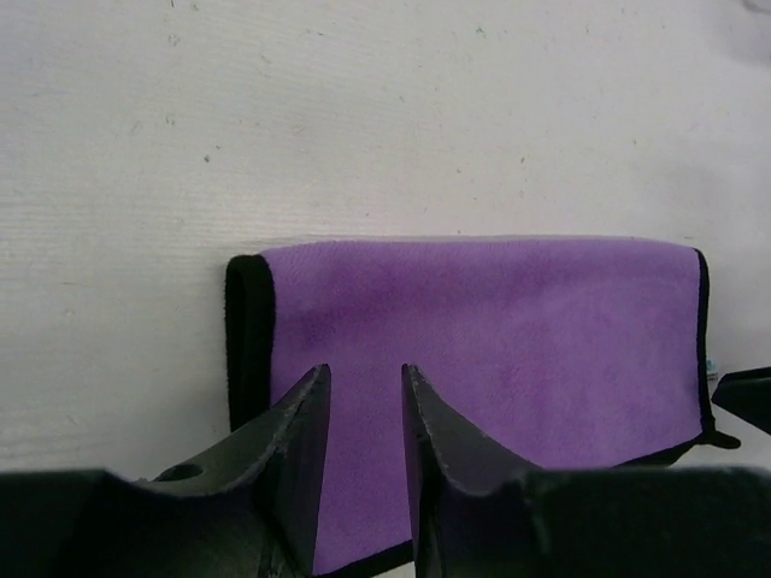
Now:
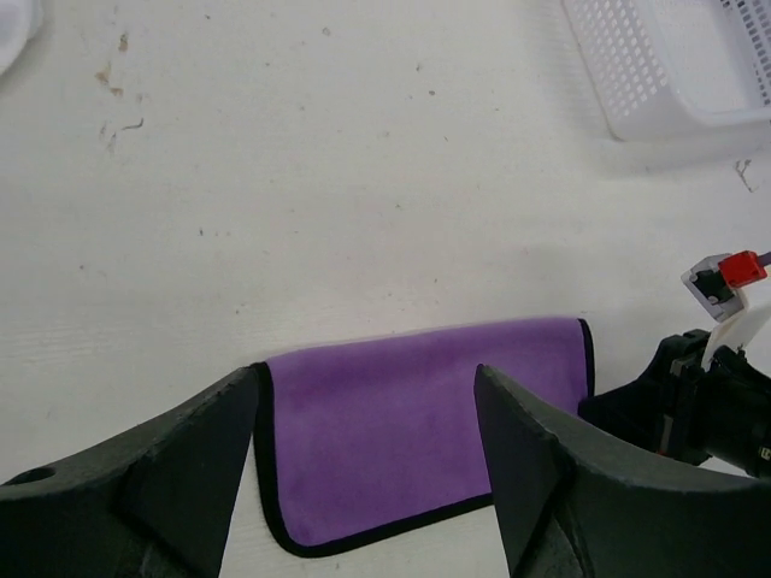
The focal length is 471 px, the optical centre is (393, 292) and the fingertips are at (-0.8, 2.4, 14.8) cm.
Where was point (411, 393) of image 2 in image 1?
[482, 331]
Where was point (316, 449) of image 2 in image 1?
[336, 412]
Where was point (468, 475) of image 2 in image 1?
[545, 456]
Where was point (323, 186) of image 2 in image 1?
out of view
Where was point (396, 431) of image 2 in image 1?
[457, 389]
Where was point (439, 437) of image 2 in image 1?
[513, 401]
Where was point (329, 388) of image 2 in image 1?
[362, 311]
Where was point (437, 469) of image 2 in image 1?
[508, 448]
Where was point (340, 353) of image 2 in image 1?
[384, 258]
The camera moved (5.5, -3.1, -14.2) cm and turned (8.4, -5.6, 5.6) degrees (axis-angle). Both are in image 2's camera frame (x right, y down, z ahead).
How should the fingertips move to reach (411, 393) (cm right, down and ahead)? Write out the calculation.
Same point in image 1: (482, 331)
Lens distortion: small
With the camera's turn undone = (482, 331) rotated by (-8.4, 5.6, -5.6) degrees = (540, 392)
Parallax in x = 540 − 411 = 129 px
Pixels from centre = 540 − 393 = 147 px
Depth = (focal length × move right − pixels from centre × move ahead) ÷ parallax = (471 × 5.5 − 147 × (-14.2)) ÷ 129 = (2590.5 − (-2087.4)) ÷ 129 = 4677.9 ÷ 129 = 36.3 cm
Right of the camera = (x − centre x) × depth ÷ focal length = (411 − 393) × 36.3 ÷ 471 = 1.4 cm
Down from the camera = (y − centre y) × depth ÷ focal length = (393 − 292) × 36.3 ÷ 471 = 7.8 cm
From the fingertips = (right, down, depth) − fingertips = (1.4, 7.8, 36.3) − (-0.8, 2.4, 14.8) = (2.2, 5.4, 21.5) cm
Would the fingertips close on that exact spot? no
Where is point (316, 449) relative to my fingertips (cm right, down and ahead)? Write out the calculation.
Same point in image 1: (336, 412)
Lens distortion: small
With the camera's turn undone = (336, 412) rotated by (-8.4, 5.6, -5.6) degrees = (397, 491)
Parallax in x = 397 − 316 = 81 px
Pixels from centre = 397 − 393 = 4 px
Depth = (focal length × move right − pixels from centre × move ahead) ÷ parallax = (471 × 5.5 − 4 × (-14.2)) ÷ 81 = (2590.5 − (-56.8)) ÷ 81 = 2647.3 ÷ 81 = 32.7 cm
Right of the camera = (x − centre x) × depth ÷ focal length = (316 − 393) × 32.7 ÷ 471 = -5.3 cm
Down from the camera = (y − centre y) × depth ÷ focal length = (449 − 292) × 32.7 ÷ 471 = 10.9 cm
From the fingertips = (right, down, depth) − fingertips = (-5.3, 10.9, 32.7) − (-0.8, 2.4, 14.8) = (-4.5, 8.5, 17.9) cm
Would the fingertips close on that exact spot? no
